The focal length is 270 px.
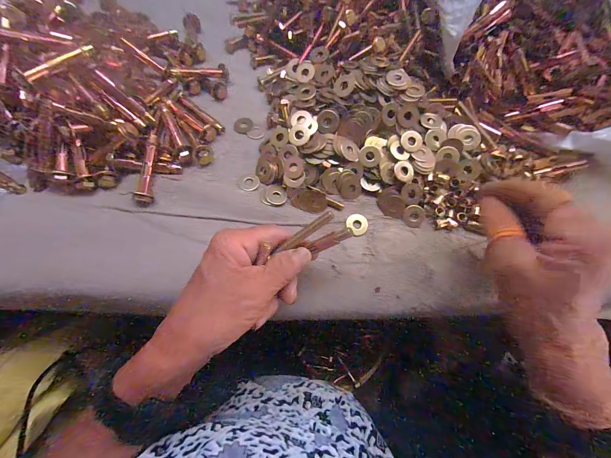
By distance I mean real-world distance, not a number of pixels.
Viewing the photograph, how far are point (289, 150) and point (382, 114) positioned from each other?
3.79 inches

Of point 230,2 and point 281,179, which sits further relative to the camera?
point 230,2

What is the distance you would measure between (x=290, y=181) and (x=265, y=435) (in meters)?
0.218

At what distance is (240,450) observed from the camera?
0.651 feet

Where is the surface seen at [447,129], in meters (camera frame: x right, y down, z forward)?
(0.143, -0.100, 0.268)

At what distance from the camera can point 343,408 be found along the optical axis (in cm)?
27.3

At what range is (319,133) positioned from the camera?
0.255 m

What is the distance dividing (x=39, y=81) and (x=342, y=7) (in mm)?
284

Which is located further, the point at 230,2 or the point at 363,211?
the point at 230,2

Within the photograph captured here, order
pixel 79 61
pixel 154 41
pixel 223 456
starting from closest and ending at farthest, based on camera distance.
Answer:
pixel 223 456 < pixel 79 61 < pixel 154 41

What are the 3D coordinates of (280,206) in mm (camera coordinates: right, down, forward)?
(-24, -22, 259)

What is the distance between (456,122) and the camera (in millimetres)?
269

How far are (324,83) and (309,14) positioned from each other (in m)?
0.088

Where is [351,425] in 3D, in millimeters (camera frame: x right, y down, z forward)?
(46, 196, 265)

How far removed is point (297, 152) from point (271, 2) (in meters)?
0.188

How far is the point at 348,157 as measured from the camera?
0.254m

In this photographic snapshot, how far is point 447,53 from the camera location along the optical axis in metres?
0.267

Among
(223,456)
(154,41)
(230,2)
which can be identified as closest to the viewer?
(223,456)

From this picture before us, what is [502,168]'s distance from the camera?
257mm

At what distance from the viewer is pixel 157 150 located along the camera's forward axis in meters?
0.256

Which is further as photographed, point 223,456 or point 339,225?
point 339,225

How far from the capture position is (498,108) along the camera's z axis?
270 millimetres

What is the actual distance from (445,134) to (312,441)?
30.9 cm
